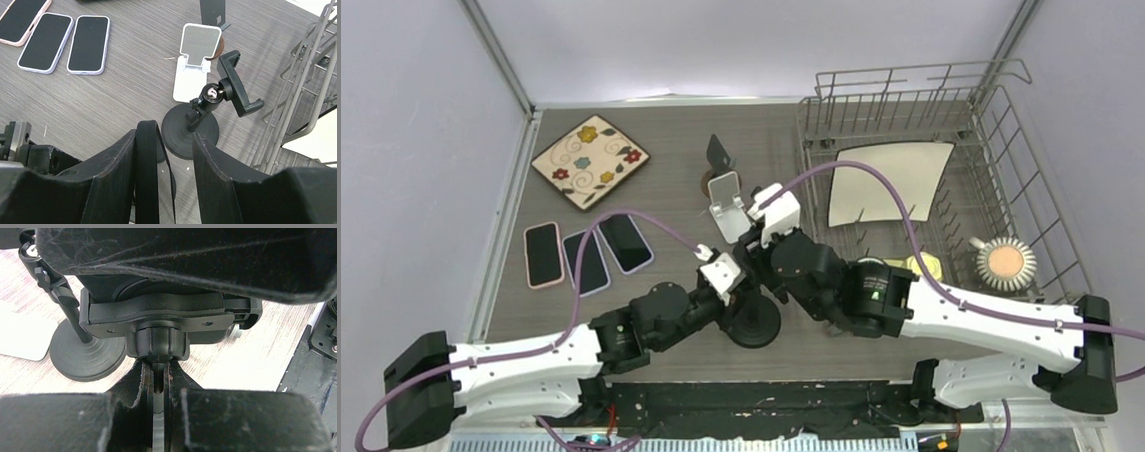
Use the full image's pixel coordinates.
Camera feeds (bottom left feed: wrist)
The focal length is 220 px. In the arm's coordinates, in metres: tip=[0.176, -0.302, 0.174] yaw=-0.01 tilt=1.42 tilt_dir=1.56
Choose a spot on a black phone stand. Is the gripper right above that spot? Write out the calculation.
Black phone stand: pixel (156, 316)
Going straight down, the gripper lands at: (157, 357)
Gap right in the picture: about -0.001 m
Gap up in the picture: about -0.002 m
Picture right, in the arm's axes = (cos(yaw), sin(yaw)) = (cos(-0.01), sin(-0.01)) = (1.000, -0.010)
Picture up, in the arm's axes = (-sin(yaw), cos(yaw)) = (0.010, 1.000)
Move = gap right * picture right + gap up * picture up = -0.001 * (1.000, -0.010) + (-0.002) * (0.010, 1.000) = (-0.001, -0.002) m
Goal = tip + move = (0.176, -0.302) + (-0.001, -0.002) = (0.175, -0.304) m
Length of the move = sqrt((-0.001)^2 + (-0.002)^2) = 0.002 m
Lined up (within 0.02 m)? 0.002 < 0.02, so yes
